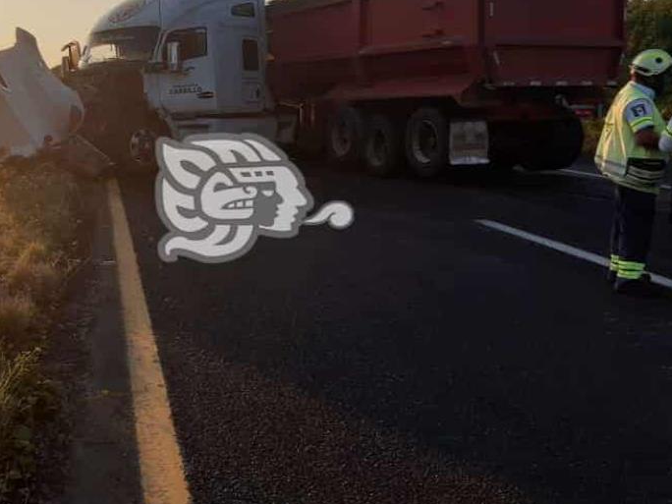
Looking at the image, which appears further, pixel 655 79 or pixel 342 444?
pixel 655 79

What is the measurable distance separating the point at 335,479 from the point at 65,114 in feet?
34.0

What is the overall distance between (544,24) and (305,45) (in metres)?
4.24

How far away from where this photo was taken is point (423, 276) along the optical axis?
6.29 metres

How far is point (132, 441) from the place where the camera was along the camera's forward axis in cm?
340

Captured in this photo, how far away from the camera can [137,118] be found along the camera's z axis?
1283 centimetres

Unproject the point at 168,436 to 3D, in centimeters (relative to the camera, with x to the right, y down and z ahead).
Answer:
(-71, 78, 346)

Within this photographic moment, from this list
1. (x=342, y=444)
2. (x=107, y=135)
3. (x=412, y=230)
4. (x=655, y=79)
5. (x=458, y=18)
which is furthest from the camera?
(x=107, y=135)

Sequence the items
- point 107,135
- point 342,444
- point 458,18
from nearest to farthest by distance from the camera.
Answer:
1. point 342,444
2. point 458,18
3. point 107,135

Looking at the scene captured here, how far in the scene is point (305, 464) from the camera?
3235mm

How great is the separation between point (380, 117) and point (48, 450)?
9816mm

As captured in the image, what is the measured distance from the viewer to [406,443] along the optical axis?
344 cm

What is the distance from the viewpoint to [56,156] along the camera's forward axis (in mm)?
12117

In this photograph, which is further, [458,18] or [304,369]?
[458,18]

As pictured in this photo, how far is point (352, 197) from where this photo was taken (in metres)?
10.5

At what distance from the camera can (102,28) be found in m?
14.0

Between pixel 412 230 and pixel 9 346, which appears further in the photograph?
pixel 412 230

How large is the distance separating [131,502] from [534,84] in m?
9.20

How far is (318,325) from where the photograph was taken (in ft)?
16.6

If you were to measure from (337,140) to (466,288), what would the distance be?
26.0 ft

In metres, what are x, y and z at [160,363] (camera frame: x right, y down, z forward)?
(-0.95, 0.60, 4.38)

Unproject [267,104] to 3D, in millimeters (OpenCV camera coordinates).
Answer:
(-1201, -2596, 14246)

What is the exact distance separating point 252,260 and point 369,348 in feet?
8.25
